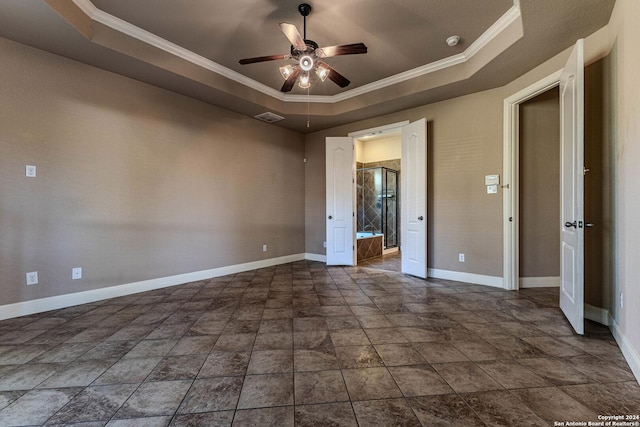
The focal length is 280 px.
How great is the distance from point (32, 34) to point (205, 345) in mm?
3212

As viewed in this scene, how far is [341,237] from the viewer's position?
5141 mm

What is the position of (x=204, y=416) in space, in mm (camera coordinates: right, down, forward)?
(-577, 1014, 1396)

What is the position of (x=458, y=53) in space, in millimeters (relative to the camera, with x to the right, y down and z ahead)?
(1673, -1932, 3373)

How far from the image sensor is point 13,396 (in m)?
1.54

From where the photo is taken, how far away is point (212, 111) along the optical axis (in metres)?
4.27

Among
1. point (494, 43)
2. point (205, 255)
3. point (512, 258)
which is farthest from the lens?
point (205, 255)

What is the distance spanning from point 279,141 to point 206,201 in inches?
75.2

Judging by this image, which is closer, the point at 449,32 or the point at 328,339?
the point at 328,339

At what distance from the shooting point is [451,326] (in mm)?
2473

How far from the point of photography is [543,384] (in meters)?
1.64

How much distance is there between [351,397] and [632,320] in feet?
6.25

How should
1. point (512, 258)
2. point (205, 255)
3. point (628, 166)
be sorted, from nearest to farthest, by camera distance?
point (628, 166) → point (512, 258) → point (205, 255)

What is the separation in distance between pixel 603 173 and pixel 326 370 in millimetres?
2845

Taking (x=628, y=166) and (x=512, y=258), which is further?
(x=512, y=258)

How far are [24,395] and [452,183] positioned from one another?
4614 mm

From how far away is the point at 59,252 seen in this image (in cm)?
295

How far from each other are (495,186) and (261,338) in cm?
343

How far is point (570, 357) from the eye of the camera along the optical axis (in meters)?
1.94

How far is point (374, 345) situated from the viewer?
2.13 metres

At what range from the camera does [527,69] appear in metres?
3.18

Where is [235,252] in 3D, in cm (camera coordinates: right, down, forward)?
(-139, 64, 460)

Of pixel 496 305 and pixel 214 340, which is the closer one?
pixel 214 340
